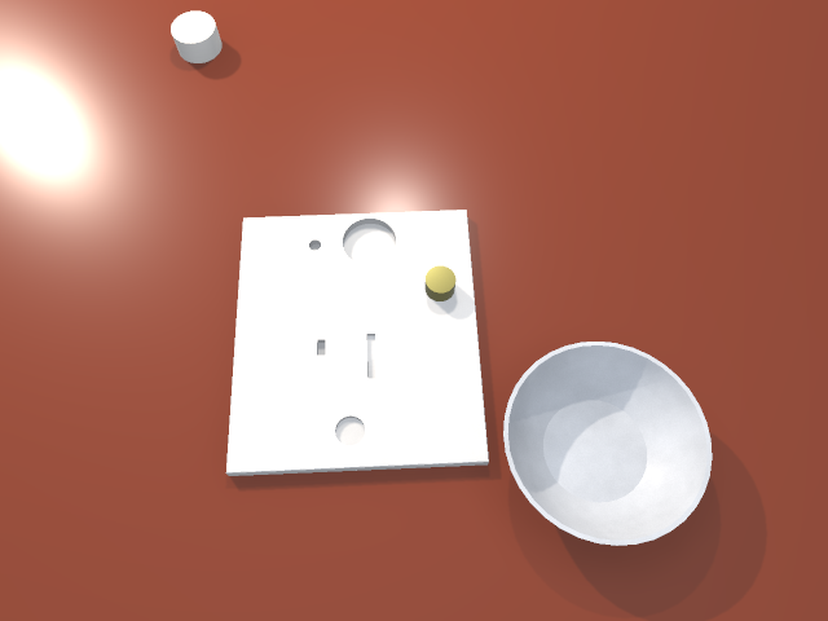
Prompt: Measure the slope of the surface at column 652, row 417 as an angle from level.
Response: about 39°

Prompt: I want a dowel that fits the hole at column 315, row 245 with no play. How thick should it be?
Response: about 1 centimeter

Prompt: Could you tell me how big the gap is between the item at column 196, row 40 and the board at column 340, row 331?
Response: about 18 centimeters

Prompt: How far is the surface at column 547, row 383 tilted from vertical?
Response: about 40°

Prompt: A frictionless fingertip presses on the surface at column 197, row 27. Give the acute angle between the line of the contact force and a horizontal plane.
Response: about 90°

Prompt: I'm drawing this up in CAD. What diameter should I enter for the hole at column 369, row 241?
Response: about 4 centimeters

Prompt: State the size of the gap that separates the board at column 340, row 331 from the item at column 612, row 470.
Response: about 2 centimeters

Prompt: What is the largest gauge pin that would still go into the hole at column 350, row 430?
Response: about 2 centimeters

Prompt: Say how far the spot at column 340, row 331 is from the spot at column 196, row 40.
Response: about 30 centimeters

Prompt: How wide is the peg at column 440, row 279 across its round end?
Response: about 2 centimeters

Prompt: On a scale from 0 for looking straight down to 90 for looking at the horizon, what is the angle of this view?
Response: about 25°

